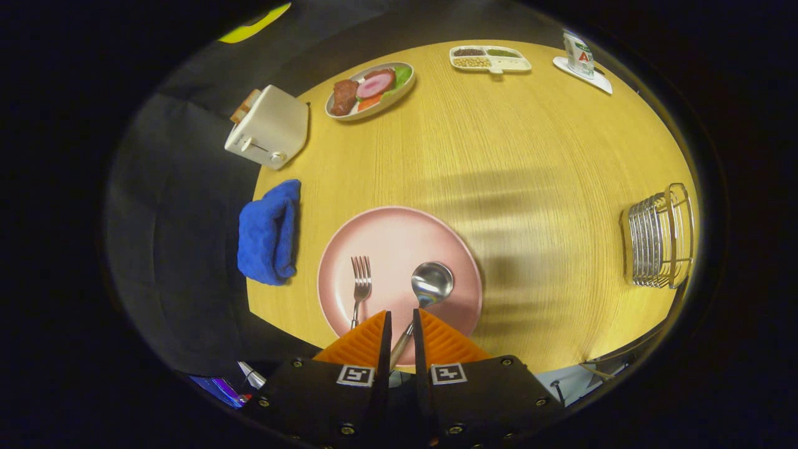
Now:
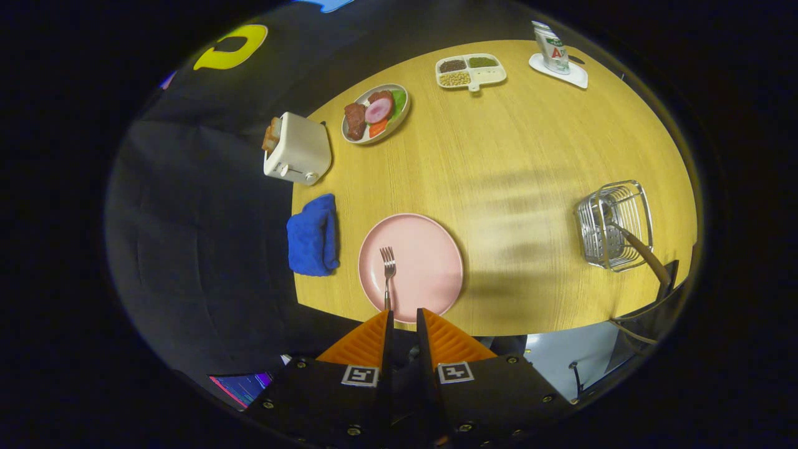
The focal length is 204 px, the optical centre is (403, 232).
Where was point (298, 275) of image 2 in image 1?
[248, 279]
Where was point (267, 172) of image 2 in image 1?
[227, 146]
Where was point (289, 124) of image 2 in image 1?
[267, 95]
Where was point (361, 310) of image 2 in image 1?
[319, 334]
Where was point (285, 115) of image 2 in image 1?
[267, 87]
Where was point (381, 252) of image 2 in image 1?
[353, 263]
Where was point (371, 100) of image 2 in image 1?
[368, 76]
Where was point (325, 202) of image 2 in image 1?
[287, 189]
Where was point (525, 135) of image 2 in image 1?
[556, 126]
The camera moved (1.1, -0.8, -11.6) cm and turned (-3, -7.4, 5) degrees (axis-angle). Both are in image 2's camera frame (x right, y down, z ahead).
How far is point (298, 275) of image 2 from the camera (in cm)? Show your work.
Same point in image 1: (248, 279)
Lens distortion: too large to triangulate
Estimated depth ≈ 55.0 cm
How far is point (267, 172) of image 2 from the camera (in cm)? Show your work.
Same point in image 1: (227, 146)
Lens distortion: too large to triangulate
Estimated depth ≈ 39.3 cm
